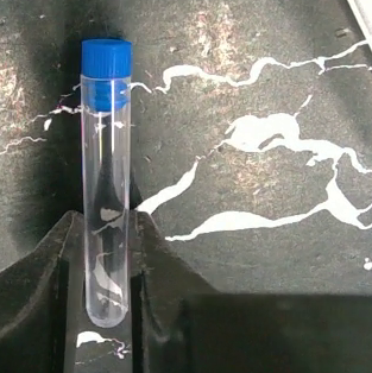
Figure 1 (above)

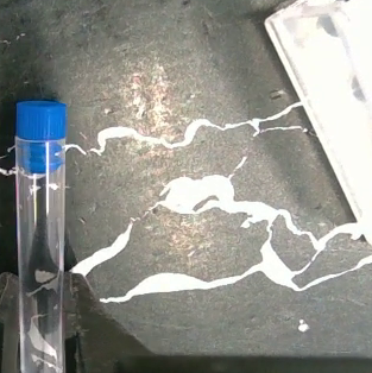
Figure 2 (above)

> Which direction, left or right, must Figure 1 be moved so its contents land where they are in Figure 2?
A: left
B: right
A
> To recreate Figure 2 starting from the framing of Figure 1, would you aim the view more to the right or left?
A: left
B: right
B
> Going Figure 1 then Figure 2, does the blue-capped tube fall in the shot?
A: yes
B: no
A
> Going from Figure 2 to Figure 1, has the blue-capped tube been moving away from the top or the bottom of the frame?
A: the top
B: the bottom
B
